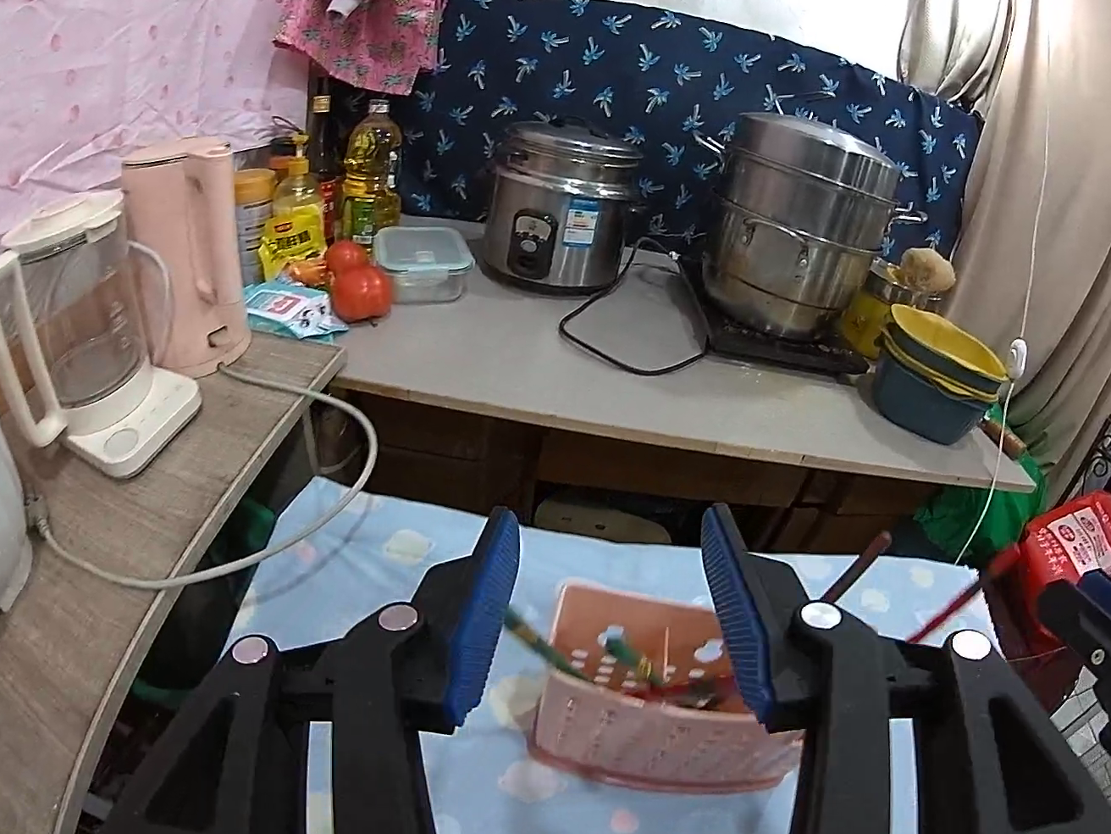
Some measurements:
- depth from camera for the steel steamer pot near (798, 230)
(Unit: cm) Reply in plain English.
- Looking through the camera, the steel steamer pot near (798, 230) is about 67.5 centimetres away.
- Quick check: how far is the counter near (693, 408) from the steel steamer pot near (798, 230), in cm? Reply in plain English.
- A string stretched from the counter near (693, 408) to the steel steamer pot near (798, 230) would measure 29.5 centimetres.
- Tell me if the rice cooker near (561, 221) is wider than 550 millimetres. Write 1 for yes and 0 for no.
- 0
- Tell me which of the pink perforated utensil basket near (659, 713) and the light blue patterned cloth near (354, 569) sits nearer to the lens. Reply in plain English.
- Comparing how far the pink perforated utensil basket near (659, 713) and the light blue patterned cloth near (354, 569) are from the camera, the nearer is the pink perforated utensil basket.
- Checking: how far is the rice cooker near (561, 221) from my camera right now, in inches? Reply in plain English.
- The estimated depth of the rice cooker near (561, 221) from the camera is 29.8 inches.
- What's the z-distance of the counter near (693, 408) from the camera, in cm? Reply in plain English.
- The camera is separated from the counter near (693, 408) by 64.2 centimetres.
